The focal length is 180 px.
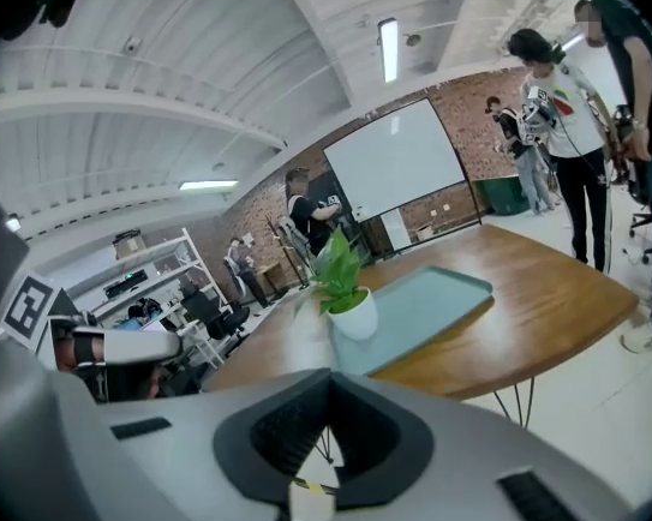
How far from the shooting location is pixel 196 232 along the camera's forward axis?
4.540 meters

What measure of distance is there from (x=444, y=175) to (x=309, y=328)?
1.854 metres

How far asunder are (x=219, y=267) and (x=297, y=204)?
4232 millimetres

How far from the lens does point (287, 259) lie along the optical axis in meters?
4.027

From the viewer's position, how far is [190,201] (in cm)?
324.5

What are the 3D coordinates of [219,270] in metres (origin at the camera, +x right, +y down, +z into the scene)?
(-3.033, 0.253, 4.736)

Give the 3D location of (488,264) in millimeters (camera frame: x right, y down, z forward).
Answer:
(407, 3, 366)

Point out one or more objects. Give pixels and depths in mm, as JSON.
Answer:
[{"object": "potted flower", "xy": [345, 283], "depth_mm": 335}]

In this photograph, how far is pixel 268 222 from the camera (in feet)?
12.524

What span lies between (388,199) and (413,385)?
70.59 inches

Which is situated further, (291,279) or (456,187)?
(291,279)

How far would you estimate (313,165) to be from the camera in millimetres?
3302

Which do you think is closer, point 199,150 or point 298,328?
point 298,328

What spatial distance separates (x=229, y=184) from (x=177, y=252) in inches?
61.20

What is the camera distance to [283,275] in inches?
164.02

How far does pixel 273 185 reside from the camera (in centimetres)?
362.9

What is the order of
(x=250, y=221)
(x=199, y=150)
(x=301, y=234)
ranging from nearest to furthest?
1. (x=301, y=234)
2. (x=199, y=150)
3. (x=250, y=221)

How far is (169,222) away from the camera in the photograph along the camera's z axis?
2981 millimetres
